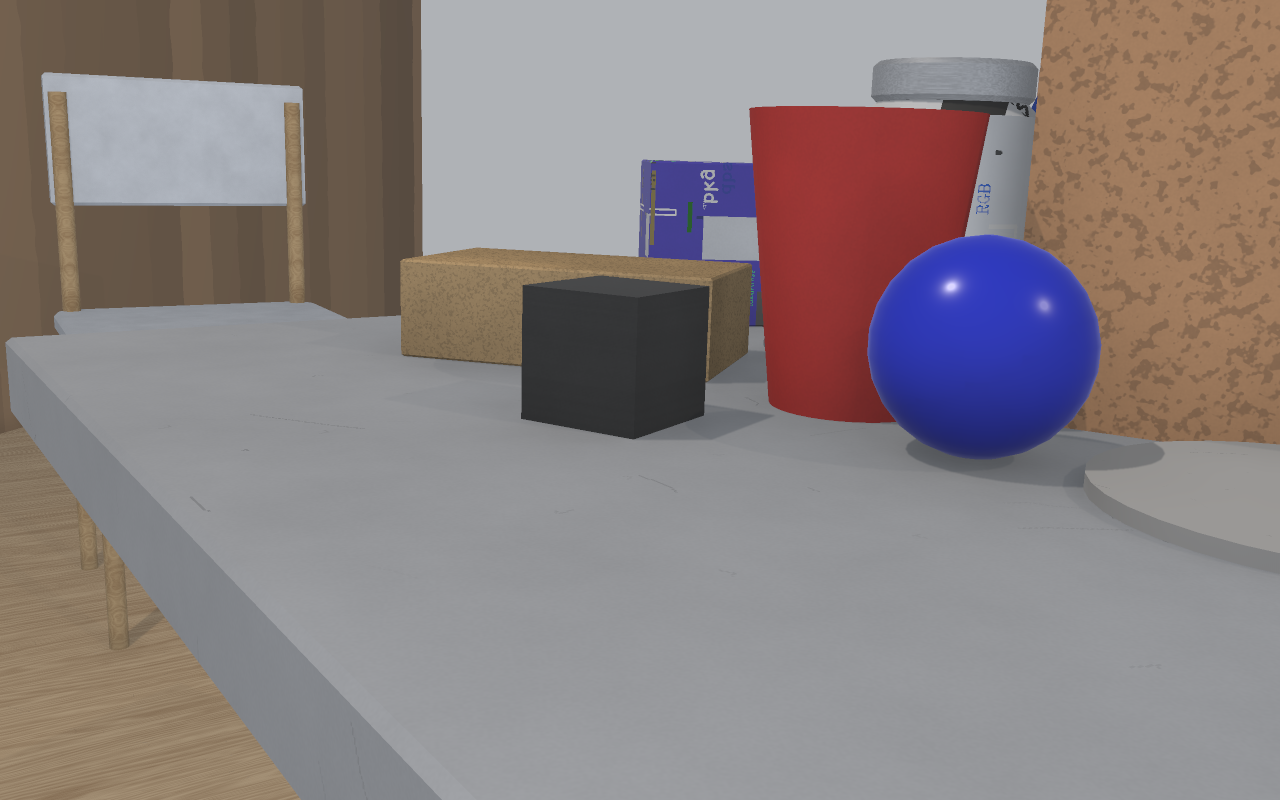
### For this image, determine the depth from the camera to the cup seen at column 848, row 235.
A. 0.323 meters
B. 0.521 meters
A. 0.323 meters

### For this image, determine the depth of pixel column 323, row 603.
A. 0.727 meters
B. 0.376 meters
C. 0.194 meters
C. 0.194 meters

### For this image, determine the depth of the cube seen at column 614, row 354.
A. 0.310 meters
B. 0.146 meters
A. 0.310 meters

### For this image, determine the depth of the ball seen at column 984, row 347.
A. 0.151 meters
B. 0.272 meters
B. 0.272 meters

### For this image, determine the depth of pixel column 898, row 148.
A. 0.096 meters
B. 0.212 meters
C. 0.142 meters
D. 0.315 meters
D. 0.315 meters

